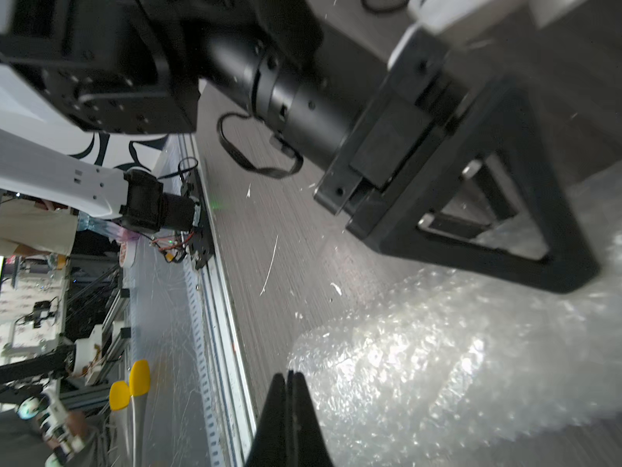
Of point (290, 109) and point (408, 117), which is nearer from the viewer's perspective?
point (408, 117)

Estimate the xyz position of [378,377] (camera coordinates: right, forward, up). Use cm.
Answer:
(3.7, 14.6, -7.4)

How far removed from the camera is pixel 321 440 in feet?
0.212

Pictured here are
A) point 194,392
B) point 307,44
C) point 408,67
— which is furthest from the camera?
point 194,392

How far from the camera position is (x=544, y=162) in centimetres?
8.9

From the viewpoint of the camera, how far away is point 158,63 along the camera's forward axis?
11.6 centimetres

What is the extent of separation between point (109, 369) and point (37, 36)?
43.87 inches

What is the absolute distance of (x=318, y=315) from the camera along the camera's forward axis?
28.1cm

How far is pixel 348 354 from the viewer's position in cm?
16.2

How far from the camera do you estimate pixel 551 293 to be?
114mm

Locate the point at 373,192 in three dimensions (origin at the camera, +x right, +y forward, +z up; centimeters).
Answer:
(2.3, 10.0, 1.4)

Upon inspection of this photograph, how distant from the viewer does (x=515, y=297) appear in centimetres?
12.0

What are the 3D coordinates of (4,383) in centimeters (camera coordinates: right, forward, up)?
(-83.1, 64.6, -38.0)

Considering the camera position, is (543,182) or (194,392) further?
(194,392)

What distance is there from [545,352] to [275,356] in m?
0.269

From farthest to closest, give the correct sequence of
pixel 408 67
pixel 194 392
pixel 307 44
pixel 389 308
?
pixel 194 392, pixel 389 308, pixel 307 44, pixel 408 67

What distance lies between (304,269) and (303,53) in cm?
21.9

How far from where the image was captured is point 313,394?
0.556 feet

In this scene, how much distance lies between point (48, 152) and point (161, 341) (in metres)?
0.432

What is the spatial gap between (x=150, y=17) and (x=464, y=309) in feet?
0.601

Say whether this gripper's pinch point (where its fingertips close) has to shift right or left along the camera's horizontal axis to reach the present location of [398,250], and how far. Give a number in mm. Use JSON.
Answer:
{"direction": "right", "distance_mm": 40}

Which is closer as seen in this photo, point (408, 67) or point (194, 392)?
point (408, 67)

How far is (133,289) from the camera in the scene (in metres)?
0.795

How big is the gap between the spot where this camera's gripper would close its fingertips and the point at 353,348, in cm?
7.5

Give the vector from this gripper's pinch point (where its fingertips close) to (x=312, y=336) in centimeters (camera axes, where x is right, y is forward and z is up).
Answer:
(0.6, 10.4, -2.2)

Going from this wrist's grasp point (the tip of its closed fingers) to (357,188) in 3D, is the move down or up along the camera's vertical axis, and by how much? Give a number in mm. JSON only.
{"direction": "up", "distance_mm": 68}

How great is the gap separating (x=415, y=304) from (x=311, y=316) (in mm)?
158
